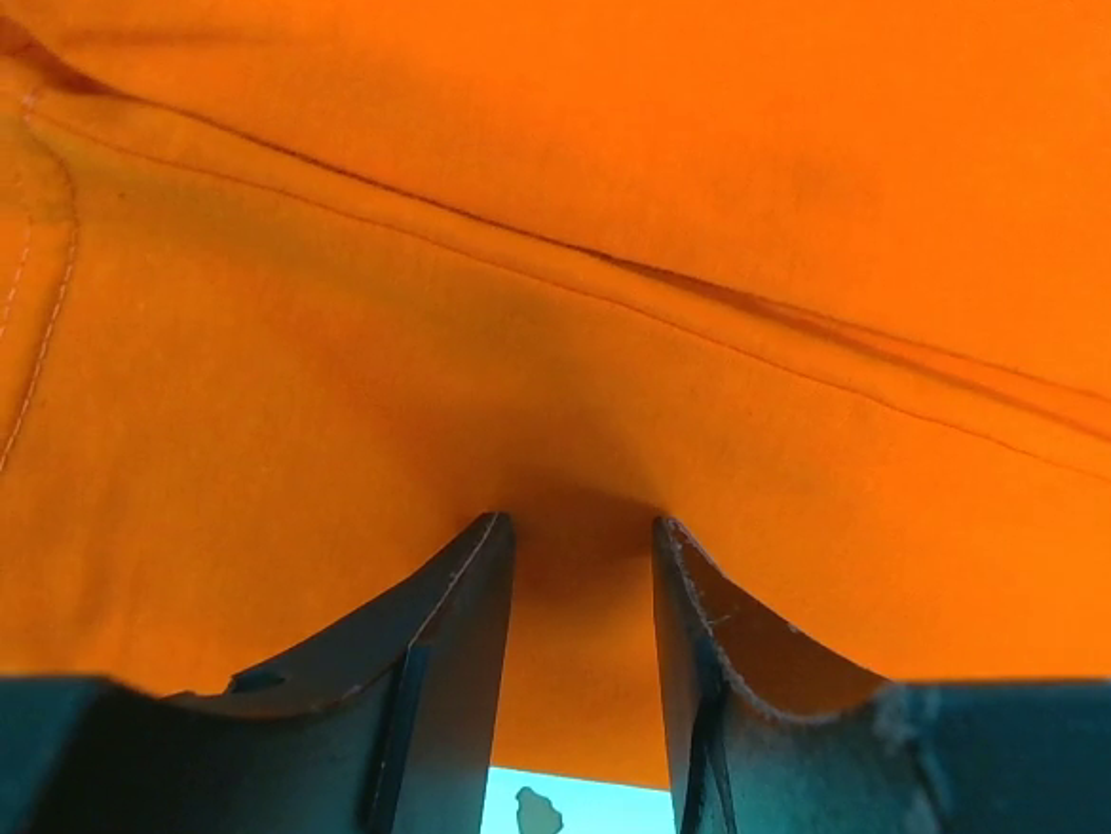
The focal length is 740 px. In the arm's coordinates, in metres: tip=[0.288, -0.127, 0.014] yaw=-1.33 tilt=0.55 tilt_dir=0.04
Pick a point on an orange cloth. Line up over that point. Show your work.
Orange cloth: pixel (811, 253)
Spot straight below the gripper: (578, 529)
Gap right in the image ≈ 0.042 m
Gap up in the image ≈ 0.055 m
Image right, in the arm's axes = (cos(yaw), sin(yaw)) = (cos(-1.33), sin(-1.33)) = (0.238, -0.971)
Image up, in the arm's axes = (-sin(yaw), cos(yaw)) = (0.971, 0.238)
Move = gap right × image right + gap up × image up = 0.042 × (0.238, -0.971) + 0.055 × (0.971, 0.238) = (0.063, -0.028) m
Target = tip + move = (0.288, -0.127) + (0.063, -0.028) = (0.351, -0.155) m
Length of the move = √(0.063² + (-0.028)²) = 0.069 m
Lined up already (within 0.02 m)? 0.069 ≥ 0.02, so no
